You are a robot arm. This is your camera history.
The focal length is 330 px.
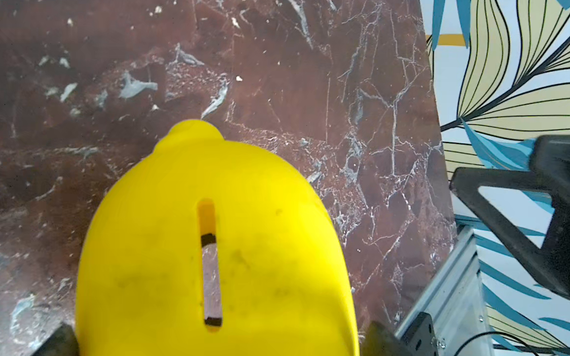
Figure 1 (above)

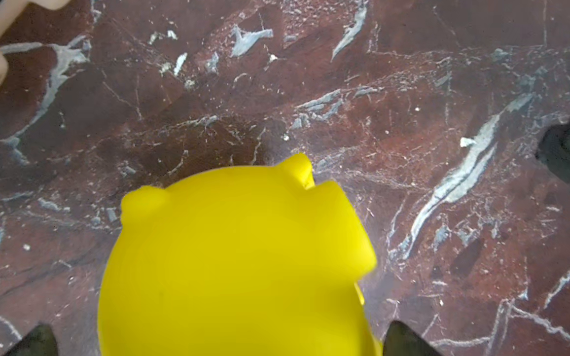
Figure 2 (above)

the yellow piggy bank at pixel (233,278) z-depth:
3.9 in.
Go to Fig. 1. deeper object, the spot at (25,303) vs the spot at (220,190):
The spot at (25,303).
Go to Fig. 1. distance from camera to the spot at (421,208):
19.2 in.
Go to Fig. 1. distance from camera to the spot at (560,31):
19.1 in.
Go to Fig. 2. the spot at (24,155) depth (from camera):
5.6 in.
